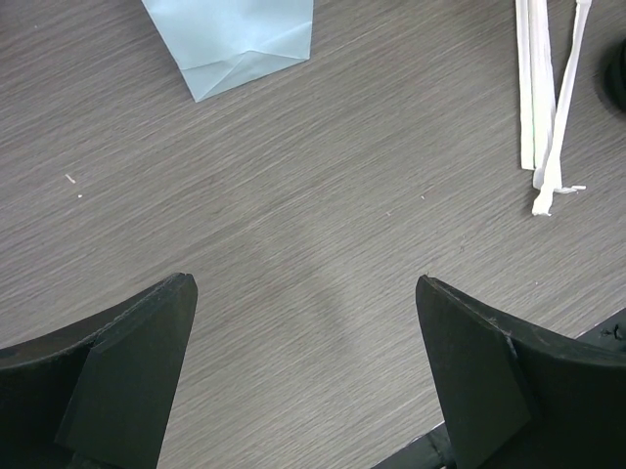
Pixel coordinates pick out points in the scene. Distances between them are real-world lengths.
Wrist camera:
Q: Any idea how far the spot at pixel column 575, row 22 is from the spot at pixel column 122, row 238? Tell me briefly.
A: Just about 18.2 inches.
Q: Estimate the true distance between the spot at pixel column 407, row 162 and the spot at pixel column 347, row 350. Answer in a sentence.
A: I get 6.8 inches.
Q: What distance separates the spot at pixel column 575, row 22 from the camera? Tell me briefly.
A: Estimated at 14.3 inches.
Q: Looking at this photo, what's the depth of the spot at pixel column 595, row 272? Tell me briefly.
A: Around 13.3 inches.
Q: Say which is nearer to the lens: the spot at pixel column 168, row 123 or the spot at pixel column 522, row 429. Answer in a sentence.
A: The spot at pixel column 522, row 429 is nearer the lens.
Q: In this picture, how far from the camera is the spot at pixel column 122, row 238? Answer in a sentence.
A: I'd estimate 12.7 inches.
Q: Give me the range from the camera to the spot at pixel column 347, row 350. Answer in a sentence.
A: It's roughly 12.6 inches from the lens.
